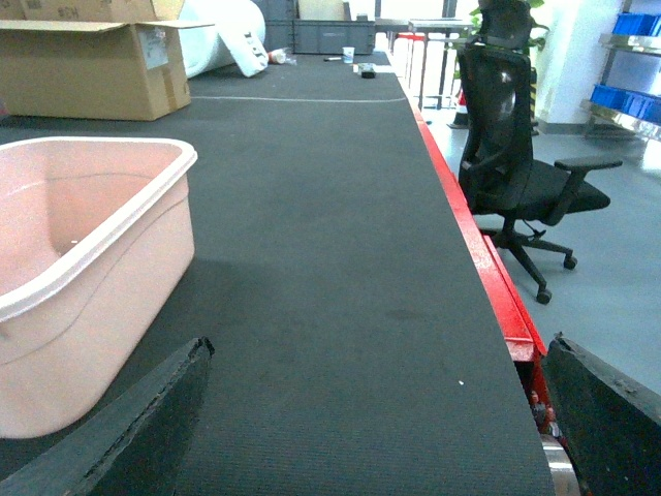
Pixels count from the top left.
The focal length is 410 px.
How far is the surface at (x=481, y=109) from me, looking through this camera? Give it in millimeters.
1609 mm.
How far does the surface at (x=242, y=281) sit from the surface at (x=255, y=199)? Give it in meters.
0.254 m.
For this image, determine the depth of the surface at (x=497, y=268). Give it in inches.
21.0 in.
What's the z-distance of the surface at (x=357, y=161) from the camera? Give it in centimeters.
89.4 cm.
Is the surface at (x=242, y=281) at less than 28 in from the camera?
Yes.
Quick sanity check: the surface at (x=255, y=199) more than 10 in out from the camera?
Yes.
